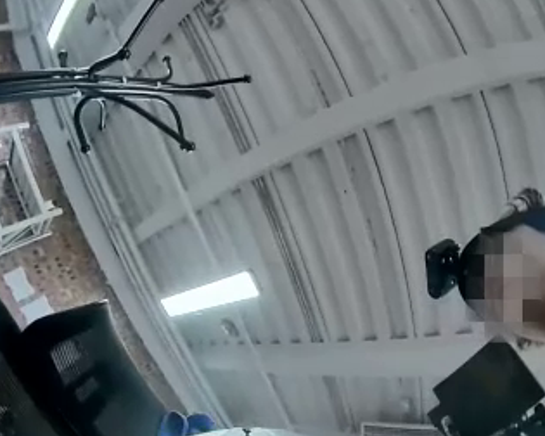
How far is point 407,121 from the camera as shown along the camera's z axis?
1.573 metres

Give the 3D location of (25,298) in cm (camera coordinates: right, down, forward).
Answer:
(-231.7, 59.9, 174.8)

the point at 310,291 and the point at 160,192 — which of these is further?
the point at 160,192

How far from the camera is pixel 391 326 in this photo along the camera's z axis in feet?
6.094

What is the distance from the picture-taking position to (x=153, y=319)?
8.590 feet

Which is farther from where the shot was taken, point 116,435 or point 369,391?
point 369,391

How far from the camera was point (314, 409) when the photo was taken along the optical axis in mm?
2358

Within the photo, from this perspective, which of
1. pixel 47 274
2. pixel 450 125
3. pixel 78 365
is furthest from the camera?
pixel 47 274

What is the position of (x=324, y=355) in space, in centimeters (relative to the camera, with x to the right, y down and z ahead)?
(48.3, 116.7, 204.8)

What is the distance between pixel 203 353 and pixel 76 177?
2.603 metres

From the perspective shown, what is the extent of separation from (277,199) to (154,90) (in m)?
1.562

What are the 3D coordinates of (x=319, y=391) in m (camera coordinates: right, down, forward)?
(0.532, 1.742, 2.275)

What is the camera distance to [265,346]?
8.056ft

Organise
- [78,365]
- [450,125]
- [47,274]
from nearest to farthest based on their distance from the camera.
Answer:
[78,365]
[450,125]
[47,274]

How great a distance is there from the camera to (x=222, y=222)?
92.93 inches

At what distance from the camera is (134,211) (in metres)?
2.886

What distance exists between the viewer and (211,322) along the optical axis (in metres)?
2.655

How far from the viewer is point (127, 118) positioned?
260.1 centimetres

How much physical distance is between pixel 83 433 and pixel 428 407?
2.680 meters

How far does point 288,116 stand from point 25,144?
287.6cm

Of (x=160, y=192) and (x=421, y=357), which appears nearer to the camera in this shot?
(x=421, y=357)

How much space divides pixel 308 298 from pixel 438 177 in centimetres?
132.4

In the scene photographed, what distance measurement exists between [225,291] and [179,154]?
1.425 metres
